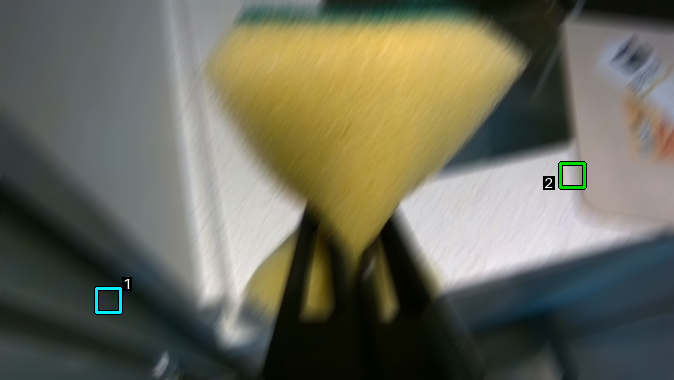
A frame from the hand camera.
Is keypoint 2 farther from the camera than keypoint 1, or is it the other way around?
keypoint 2
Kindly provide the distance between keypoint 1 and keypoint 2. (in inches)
15.0
